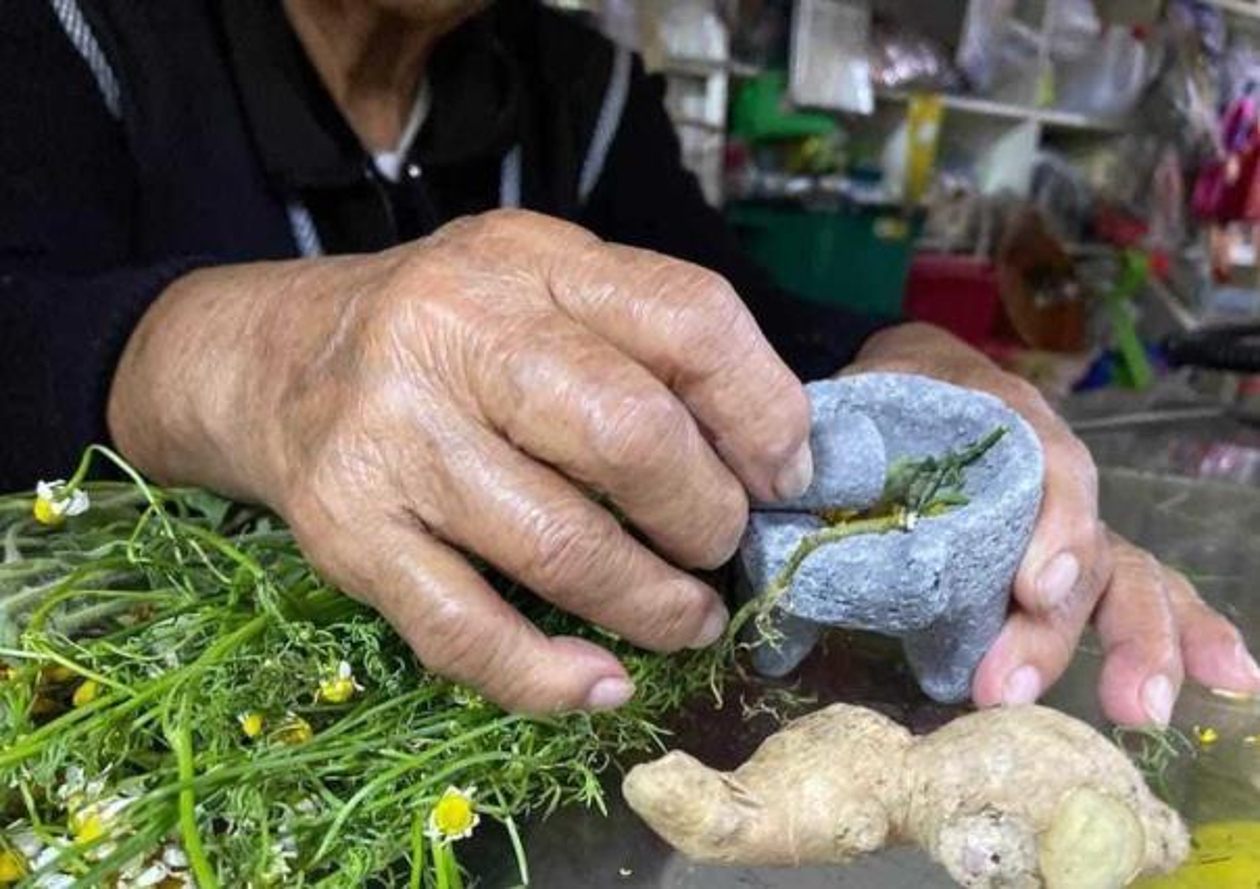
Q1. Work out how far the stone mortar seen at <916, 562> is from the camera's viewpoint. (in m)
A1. 0.493 meters

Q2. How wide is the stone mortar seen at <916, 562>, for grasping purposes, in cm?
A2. 9.2 centimeters

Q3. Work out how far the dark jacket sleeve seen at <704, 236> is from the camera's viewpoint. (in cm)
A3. 77.3 centimeters

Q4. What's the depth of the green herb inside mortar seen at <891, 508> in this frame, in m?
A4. 0.513 meters

